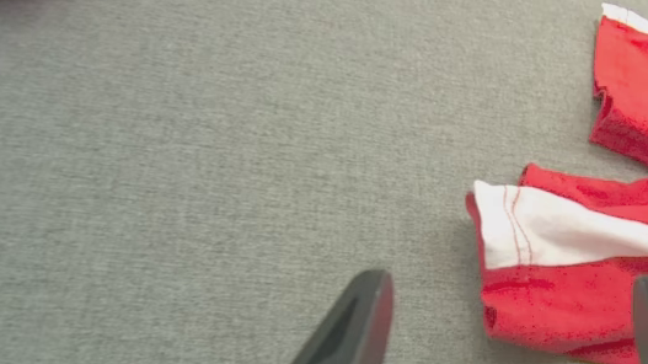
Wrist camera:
How much distance separates the camera from pixel (x=22, y=135)? A rough figure will do. Answer: around 245 mm
Pixel (x=214, y=14) or pixel (x=523, y=241), which one's closer? Answer: pixel (x=523, y=241)
I'd like the distance from the camera to pixel (x=23, y=178). A rough figure will do. Answer: around 232 mm
I need to know if pixel (x=53, y=242) is closer than 140 mm to the camera. (yes/no) Answer: no
Which lies at the greater depth: pixel (x=635, y=83) or pixel (x=435, y=308)? Answer: pixel (x=635, y=83)
